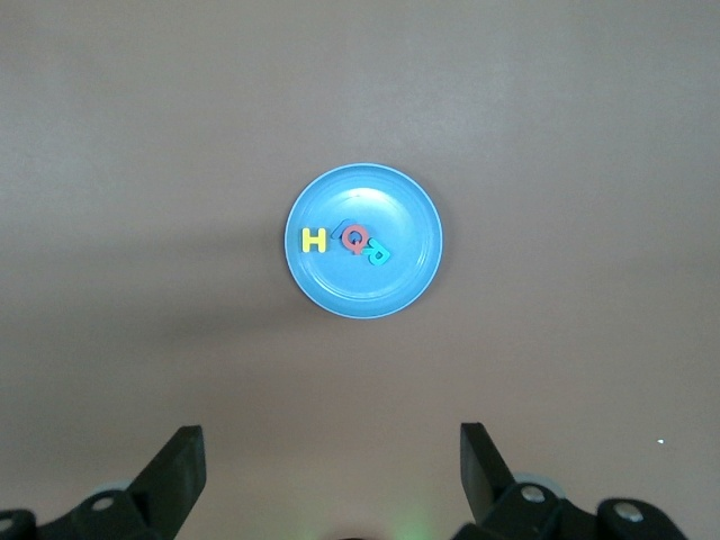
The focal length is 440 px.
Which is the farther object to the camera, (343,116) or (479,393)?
(479,393)

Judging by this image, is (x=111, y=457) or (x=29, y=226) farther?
(x=111, y=457)

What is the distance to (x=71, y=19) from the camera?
1.657 ft

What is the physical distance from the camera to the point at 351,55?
1.702ft

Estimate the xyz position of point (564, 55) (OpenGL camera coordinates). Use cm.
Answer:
(24.4, 26.2, -52.3)

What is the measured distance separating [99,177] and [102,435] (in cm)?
37.0

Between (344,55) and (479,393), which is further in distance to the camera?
(479,393)

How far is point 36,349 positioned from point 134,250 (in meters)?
0.205

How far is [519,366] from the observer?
613mm

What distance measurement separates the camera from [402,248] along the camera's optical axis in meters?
0.566

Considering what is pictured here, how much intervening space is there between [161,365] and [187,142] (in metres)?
0.305

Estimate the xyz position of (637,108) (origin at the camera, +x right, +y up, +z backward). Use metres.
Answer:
(0.342, 0.204, -0.537)

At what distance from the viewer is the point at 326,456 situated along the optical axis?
25.24 inches

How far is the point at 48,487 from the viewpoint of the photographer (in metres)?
0.644

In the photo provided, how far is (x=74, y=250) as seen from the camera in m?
0.566

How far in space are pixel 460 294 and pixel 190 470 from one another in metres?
0.489

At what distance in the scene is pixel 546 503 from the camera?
0.328ft
